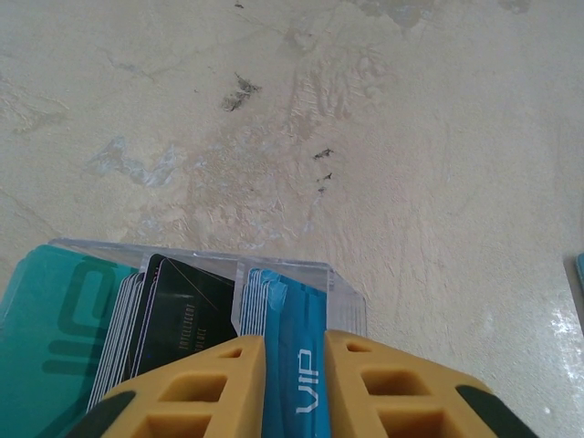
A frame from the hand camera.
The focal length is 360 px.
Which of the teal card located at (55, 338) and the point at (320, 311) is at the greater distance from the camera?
The point at (320, 311)

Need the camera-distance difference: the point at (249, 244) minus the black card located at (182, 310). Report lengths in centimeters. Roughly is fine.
7 centimeters

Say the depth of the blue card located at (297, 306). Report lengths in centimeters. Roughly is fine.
13 centimeters

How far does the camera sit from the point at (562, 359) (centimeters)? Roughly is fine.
15 centimeters

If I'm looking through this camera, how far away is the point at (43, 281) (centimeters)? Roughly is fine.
11 centimeters

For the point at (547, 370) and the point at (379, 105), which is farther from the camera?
The point at (379, 105)

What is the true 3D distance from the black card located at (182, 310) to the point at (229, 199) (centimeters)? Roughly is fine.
9 centimeters

